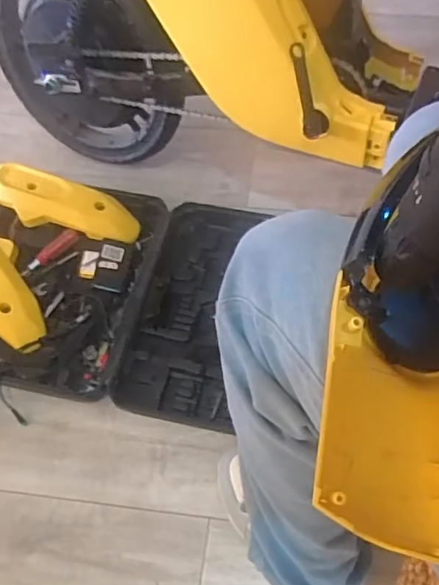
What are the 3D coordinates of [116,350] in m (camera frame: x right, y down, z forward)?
(-0.167, 0.109, 0.891)

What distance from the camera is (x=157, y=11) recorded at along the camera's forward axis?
821mm

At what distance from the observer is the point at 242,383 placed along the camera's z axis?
445 mm

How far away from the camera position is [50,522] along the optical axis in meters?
0.79

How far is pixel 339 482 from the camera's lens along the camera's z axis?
28.7 centimetres

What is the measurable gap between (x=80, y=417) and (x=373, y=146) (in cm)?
61.4

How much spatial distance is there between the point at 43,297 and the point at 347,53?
631mm

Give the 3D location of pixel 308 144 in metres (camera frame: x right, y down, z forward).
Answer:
(0.136, -0.205, 0.833)

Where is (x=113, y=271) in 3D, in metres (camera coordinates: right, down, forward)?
(-0.182, -0.021, 0.974)

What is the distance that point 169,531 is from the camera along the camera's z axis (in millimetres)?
765

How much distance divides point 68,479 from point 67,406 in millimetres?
121

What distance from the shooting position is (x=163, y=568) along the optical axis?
0.74 metres

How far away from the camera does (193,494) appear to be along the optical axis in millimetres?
792

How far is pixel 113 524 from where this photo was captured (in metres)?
0.78

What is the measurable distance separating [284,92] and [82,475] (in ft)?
2.12

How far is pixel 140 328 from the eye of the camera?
928 millimetres

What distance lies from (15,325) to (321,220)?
2.174ft
